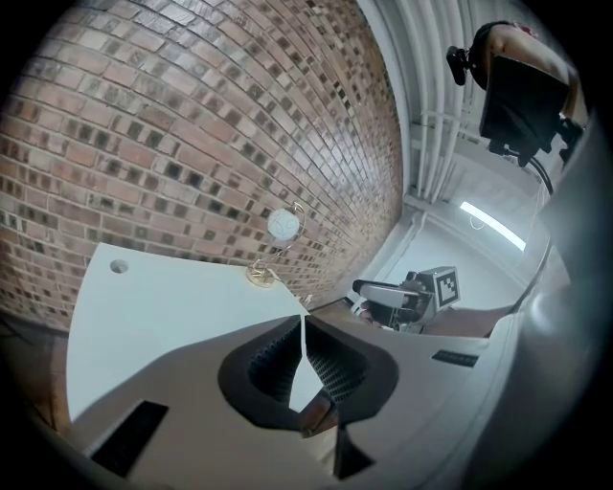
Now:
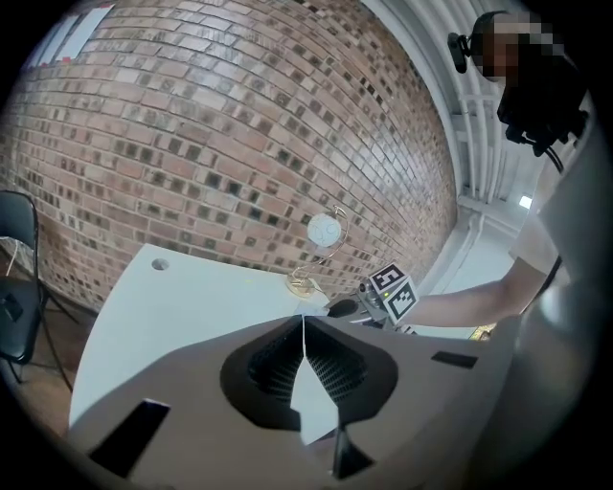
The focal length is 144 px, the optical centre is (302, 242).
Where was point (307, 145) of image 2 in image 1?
[273, 141]
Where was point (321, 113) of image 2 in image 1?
[290, 111]
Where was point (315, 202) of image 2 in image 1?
[275, 196]
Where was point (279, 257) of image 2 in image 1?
[238, 250]
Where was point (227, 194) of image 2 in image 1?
[187, 186]
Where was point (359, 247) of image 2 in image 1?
[313, 238]
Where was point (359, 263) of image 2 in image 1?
[313, 252]
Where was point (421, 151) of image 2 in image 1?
[376, 155]
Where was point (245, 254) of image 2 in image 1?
[204, 248]
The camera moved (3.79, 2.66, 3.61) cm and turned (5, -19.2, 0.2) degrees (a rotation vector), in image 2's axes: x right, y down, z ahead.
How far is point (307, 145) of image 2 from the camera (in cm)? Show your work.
In image 1: (273, 141)
Lens distortion: too large to triangulate
Estimated depth: about 50.2 cm
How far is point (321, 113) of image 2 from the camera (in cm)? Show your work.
In image 1: (290, 111)
Lens distortion: too large to triangulate
Estimated depth: about 45.4 cm
